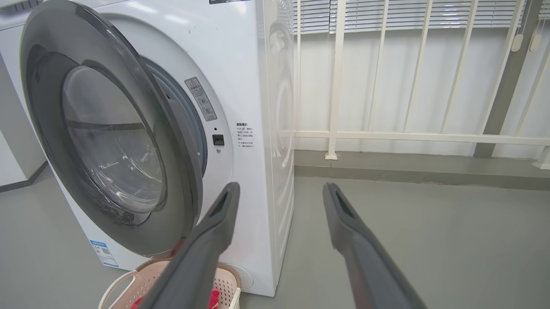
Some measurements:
spatial distance the white washing machine located at (257, 86) to the basket located at (230, 281) (inches) ... 18
the white washing machine located at (257, 86) distance from lens (inches) ... 14
the surface at (342, 156) to the white railing located at (386, 134) straight line (inches) ... 11
the basket located at (230, 281) camera depth (inches) ... 21
deeper object, the surface at (342, 156) vs the surface at (307, 23) ... surface at (342, 156)
closest to lens, the surface at (288, 186) or the surface at (507, 120) ... surface at (288, 186)
depth at the white railing located at (386, 134) (inches) ... 48
the surface at (488, 189) range from camera (inches) ... 43
